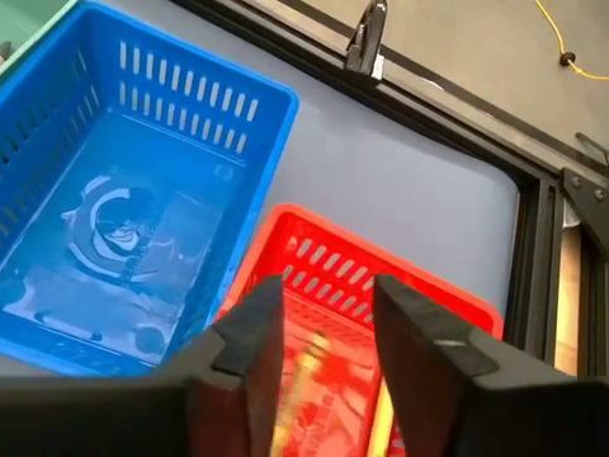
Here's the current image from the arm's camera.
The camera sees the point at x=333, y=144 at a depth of 27 centimetres.
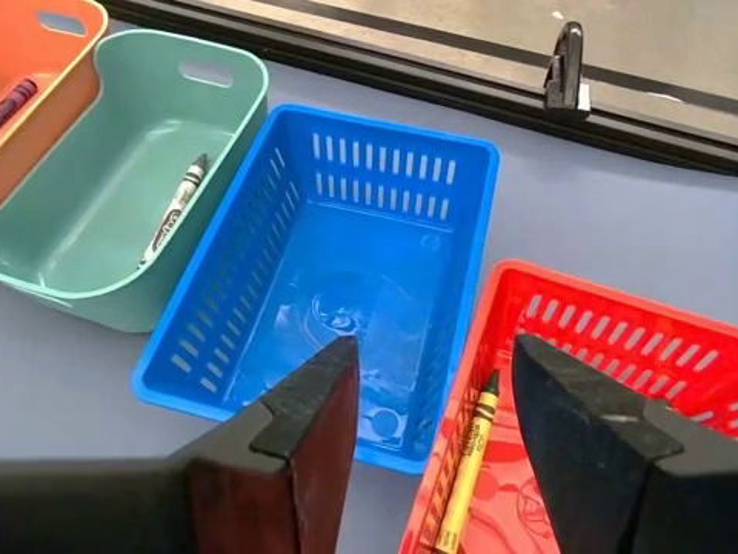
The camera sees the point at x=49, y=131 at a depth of 25 centimetres.
